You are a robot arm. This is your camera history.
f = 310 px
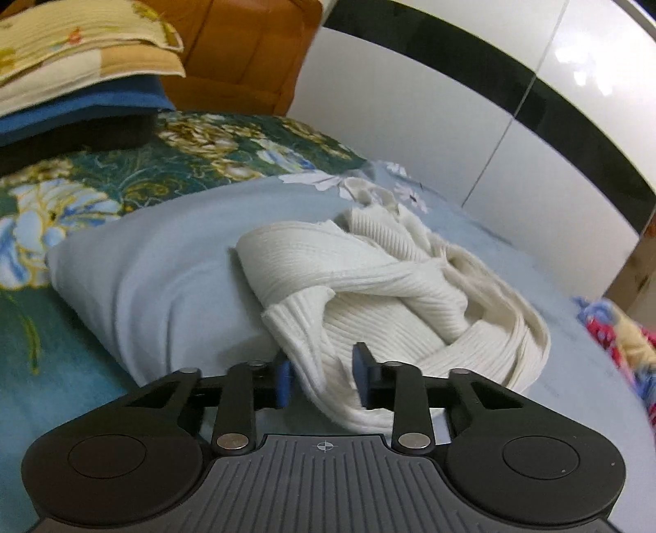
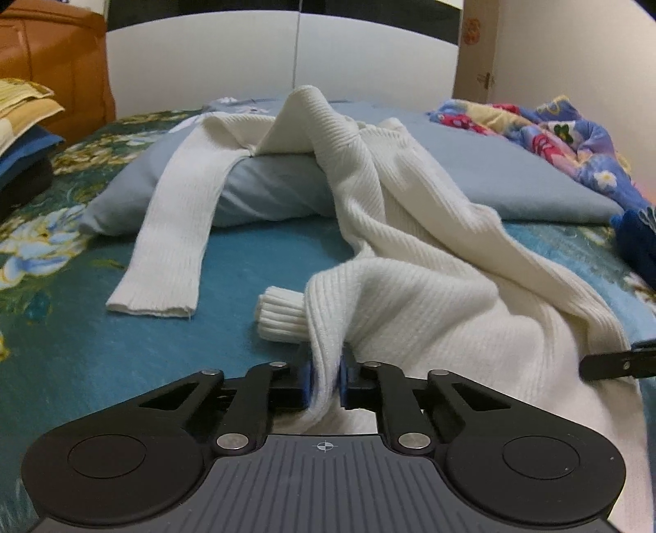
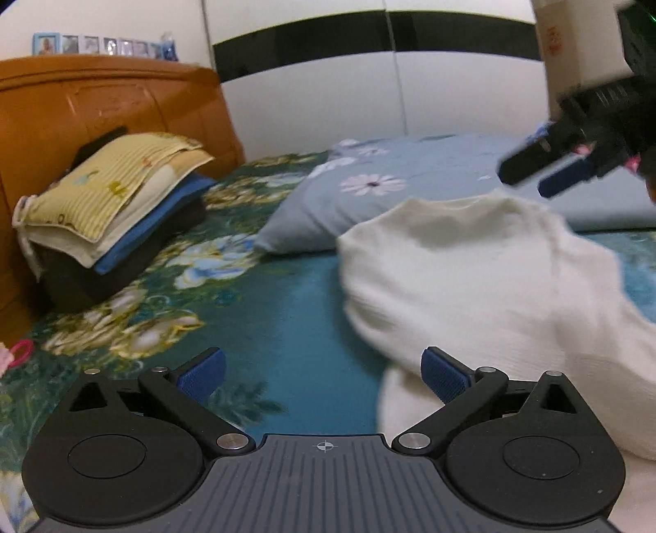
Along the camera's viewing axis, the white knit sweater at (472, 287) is 0.301m out.
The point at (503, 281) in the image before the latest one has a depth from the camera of 0.197m.
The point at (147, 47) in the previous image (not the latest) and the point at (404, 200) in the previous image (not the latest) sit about 1.664m from each other.
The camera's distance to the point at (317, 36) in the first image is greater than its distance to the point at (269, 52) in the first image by 0.363m.
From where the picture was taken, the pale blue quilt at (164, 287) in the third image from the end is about 0.167m away.
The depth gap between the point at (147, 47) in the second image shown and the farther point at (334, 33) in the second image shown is 0.242m.
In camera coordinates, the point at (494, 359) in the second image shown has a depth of 0.143m.
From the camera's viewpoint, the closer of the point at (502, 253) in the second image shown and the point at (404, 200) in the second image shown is the point at (502, 253) in the second image shown.
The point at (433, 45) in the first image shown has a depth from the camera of 1.073m.
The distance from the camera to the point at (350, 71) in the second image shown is 1.415m.
